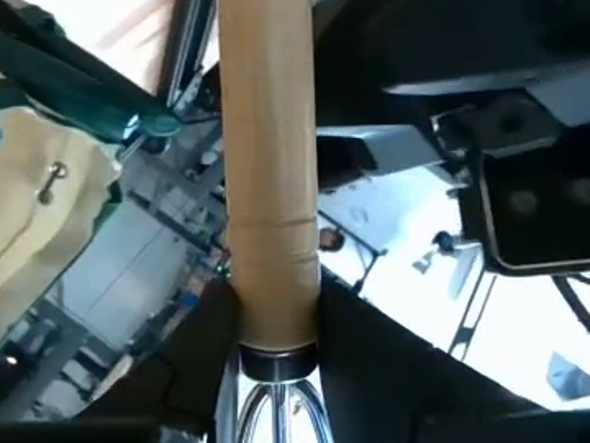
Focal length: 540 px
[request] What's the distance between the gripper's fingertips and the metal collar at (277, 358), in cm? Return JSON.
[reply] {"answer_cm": 1.2}
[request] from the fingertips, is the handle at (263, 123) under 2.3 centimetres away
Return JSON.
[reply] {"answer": false}
